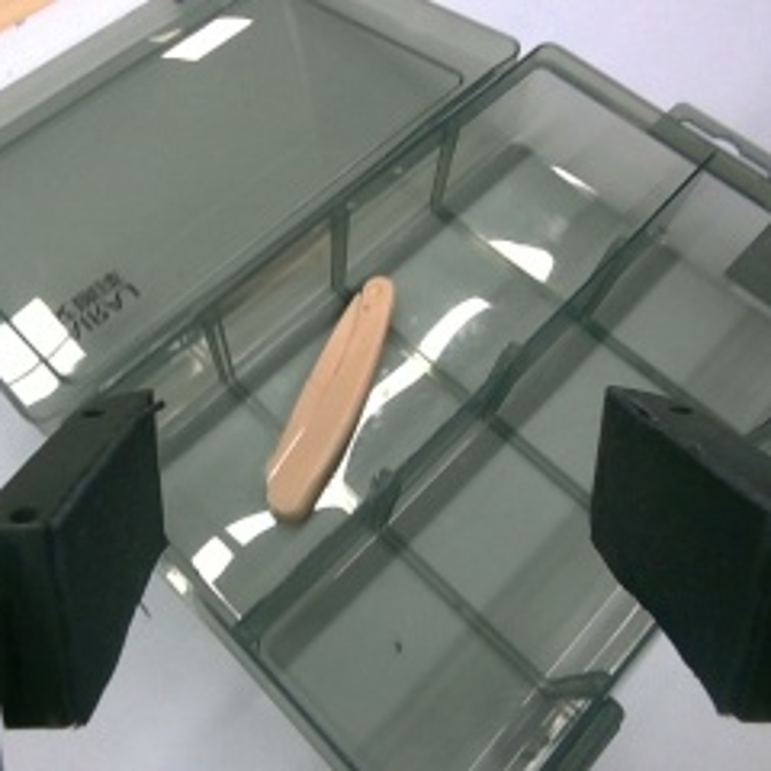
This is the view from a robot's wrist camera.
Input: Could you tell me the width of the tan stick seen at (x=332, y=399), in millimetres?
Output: It measures about 18 millimetres.
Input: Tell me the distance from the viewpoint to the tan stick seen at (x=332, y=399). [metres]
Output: Estimated at 0.204 metres.
